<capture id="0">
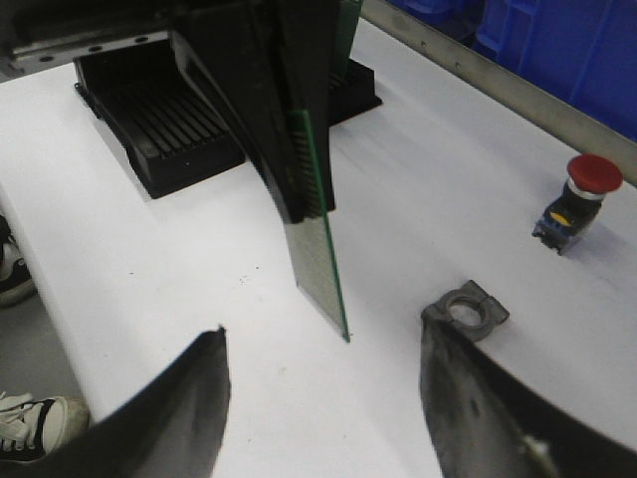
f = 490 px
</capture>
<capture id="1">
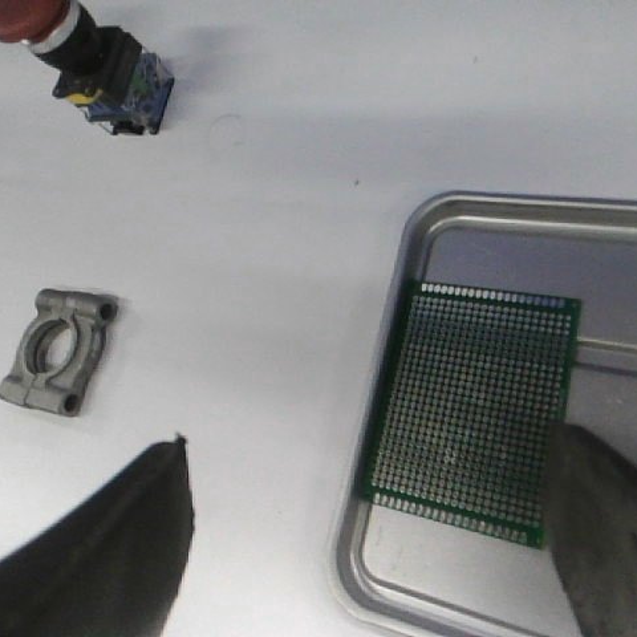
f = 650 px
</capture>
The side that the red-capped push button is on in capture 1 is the left.
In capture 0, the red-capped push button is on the right.
